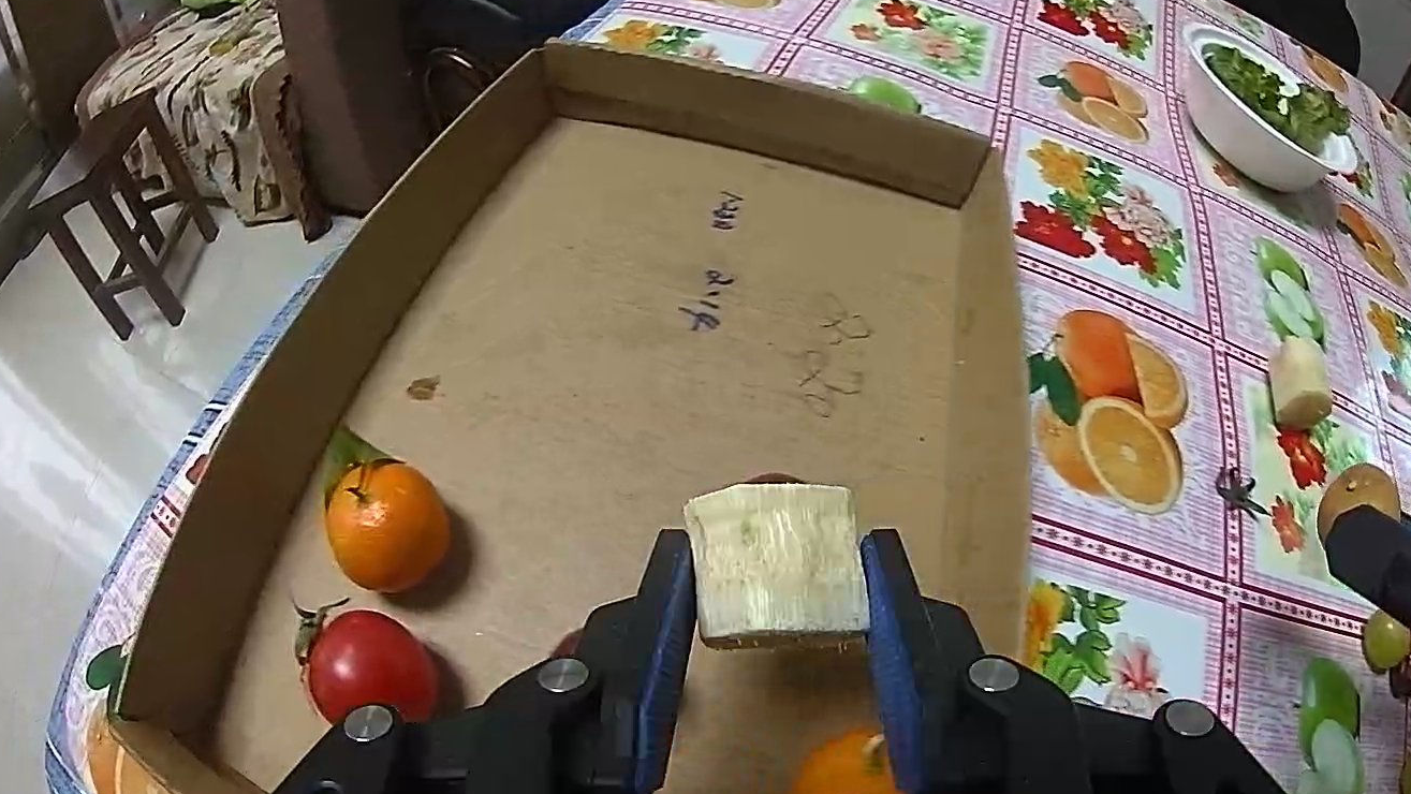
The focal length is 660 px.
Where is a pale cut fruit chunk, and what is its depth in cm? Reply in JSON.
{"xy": [777, 568], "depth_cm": 10.5}
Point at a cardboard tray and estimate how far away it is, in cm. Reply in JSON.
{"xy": [616, 277], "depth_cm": 22.6}
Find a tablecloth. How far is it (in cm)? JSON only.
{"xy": [1154, 277], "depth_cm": 27.2}
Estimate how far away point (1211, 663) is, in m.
0.17
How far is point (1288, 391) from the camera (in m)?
0.22
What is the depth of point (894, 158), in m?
0.27
